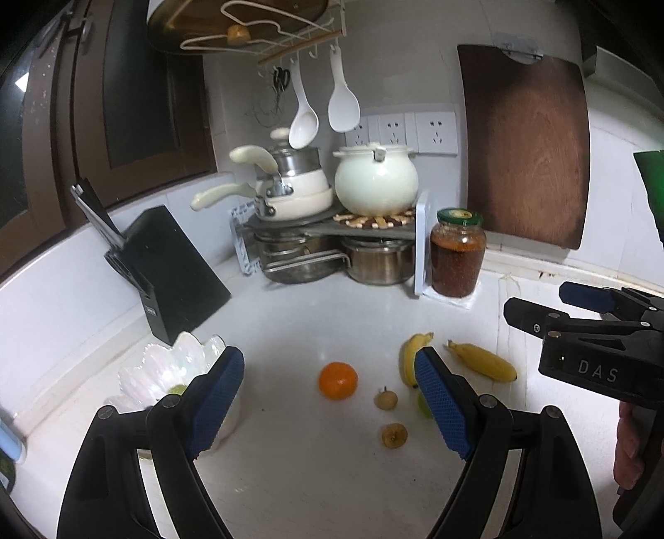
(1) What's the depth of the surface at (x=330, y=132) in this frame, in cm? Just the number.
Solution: 54.4
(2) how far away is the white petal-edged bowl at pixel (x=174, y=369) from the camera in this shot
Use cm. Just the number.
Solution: 29.9
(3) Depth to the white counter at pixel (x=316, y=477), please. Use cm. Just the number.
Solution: 19.6
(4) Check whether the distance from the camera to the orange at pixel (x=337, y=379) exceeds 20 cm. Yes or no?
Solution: Yes
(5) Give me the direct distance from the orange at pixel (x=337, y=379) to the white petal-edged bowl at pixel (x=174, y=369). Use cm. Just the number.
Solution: 23.1
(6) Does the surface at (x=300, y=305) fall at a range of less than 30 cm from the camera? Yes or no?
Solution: No
